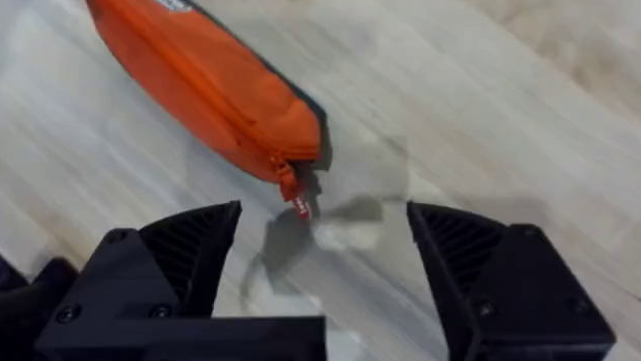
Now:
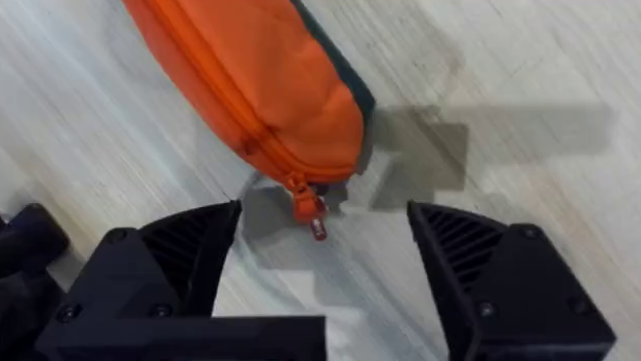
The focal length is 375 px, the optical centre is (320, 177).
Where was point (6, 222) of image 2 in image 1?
[30, 281]
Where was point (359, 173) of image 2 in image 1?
[326, 169]
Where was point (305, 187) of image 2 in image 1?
[284, 163]
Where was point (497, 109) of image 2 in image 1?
[414, 99]
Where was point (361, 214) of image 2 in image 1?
[335, 201]
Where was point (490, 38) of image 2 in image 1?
[396, 53]
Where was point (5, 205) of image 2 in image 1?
[29, 267]
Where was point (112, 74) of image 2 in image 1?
[120, 134]
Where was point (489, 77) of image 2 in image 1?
[402, 78]
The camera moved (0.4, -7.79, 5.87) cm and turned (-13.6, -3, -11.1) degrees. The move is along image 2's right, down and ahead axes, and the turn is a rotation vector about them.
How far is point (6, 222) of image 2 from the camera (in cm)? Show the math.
In image 1: (30, 281)
Lens distortion: small
With the camera's turn undone = (30, 281) rotated by (13.6, 3, 11.1) degrees = (60, 136)
Parallax in y = 136 - 222 = -86 px
Pixels from centre = 136 - 177 = -41 px
Depth = (focal length × move down - pixels from centre × move ahead) / parallax = (375 × (-7.79) - (-41) × 5.87) / (-86) = (-2921.25 - (-240.67)) / (-86) = -2680.58 / (-86) = 31.2 cm
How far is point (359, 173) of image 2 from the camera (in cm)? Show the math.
In image 1: (326, 169)
Lens distortion: small
With the camera's turn undone = (326, 169) rotated by (13.6, 3, 11.1) degrees = (357, 82)
Parallax in y = 82 - 173 = -91 px
Pixels from centre = 82 - 177 = -95 px
Depth = (focal length × move down - pixels from centre × move ahead) / parallax = (375 × (-7.79) - (-95) × 5.87) / (-91) = (-2921.25 - (-557.65)) / (-91) = -2363.6 / (-91) = 26.0 cm
